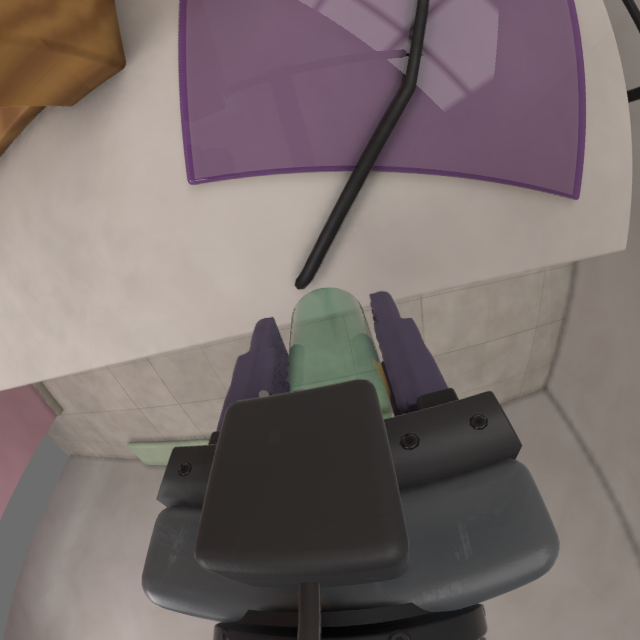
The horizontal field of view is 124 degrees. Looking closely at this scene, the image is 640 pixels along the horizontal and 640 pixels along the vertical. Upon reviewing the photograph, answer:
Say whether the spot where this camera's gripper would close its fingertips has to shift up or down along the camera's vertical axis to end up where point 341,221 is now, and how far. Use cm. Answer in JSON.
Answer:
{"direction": "up", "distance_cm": 6.5}

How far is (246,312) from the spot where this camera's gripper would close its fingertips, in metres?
0.086

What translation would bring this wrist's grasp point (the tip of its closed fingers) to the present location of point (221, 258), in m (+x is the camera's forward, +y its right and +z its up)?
(0.038, -0.073, 0.047)

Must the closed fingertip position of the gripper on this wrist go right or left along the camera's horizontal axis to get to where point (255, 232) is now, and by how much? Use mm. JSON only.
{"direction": "left", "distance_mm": 47}

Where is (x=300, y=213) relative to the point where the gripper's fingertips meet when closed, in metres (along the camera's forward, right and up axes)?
(0.024, -0.016, 0.073)

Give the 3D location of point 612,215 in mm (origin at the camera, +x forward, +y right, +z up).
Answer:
(170, 282, 101)

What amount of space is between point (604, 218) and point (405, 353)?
270 mm

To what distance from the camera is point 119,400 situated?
4.408 ft

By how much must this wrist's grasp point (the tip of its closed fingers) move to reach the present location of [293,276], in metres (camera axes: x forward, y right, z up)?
(0.047, -0.022, 0.034)

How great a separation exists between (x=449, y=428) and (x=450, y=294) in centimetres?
109.6

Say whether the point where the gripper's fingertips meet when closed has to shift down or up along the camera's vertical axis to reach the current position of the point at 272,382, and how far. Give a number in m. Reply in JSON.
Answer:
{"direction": "down", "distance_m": 0.024}

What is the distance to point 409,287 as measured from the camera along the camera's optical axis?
21.2 cm

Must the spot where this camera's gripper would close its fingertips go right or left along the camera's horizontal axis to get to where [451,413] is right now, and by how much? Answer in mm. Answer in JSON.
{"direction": "right", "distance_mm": 29}

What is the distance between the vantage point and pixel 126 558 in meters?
1.015

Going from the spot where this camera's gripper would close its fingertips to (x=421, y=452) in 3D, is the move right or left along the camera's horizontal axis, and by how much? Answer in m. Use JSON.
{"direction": "right", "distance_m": 0.019}

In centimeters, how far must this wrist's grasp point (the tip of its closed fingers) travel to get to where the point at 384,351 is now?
5.4

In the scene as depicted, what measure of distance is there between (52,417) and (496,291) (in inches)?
104.85

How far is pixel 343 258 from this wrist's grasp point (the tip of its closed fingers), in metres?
0.063

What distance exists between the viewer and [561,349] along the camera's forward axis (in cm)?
118.0

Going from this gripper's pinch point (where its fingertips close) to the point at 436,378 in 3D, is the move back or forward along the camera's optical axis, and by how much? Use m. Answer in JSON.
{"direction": "back", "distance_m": 0.069}
